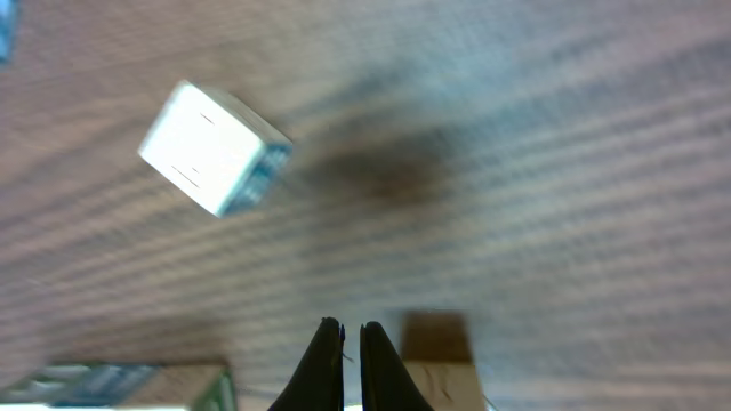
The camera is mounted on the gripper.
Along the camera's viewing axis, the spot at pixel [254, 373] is 0.157 metres out.
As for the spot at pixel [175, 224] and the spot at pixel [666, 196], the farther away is the spot at pixel [175, 224].
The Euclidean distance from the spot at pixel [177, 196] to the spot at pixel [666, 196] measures 0.180 metres.
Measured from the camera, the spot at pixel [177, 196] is 0.150 metres away.
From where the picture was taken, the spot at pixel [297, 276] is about 0.148 metres away.
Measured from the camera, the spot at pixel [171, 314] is 0.158 metres away.
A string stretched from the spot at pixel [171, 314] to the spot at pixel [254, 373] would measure 0.043 metres.
